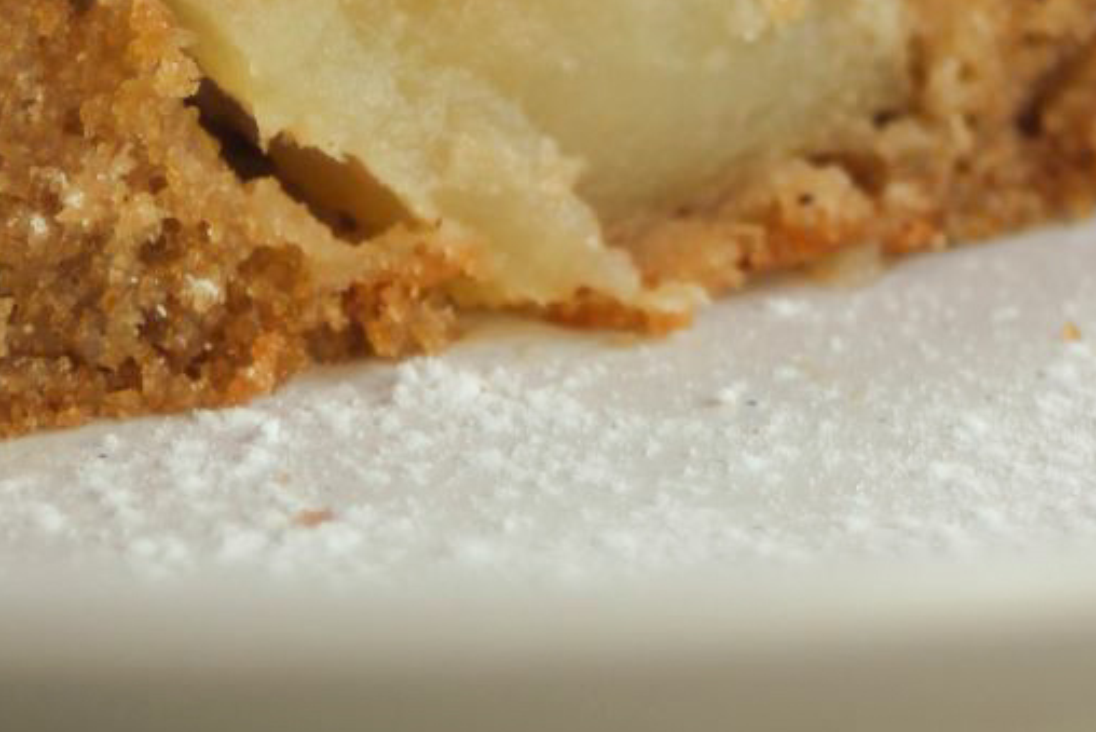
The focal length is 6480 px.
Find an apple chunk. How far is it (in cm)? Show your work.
Position in the image: (549, 31)
Endpoints: (184, 31), (907, 24)
Apparent size = √((907 - 184)² + (31 - 24)²) = 723 px
Actual size ≈ 3.5 cm
Distance = focal length · actual size / apparent size = 6480 · 3.5 / 723 = 31.4 cm
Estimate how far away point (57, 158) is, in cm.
30.4
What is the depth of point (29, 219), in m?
0.302
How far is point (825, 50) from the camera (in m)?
0.326
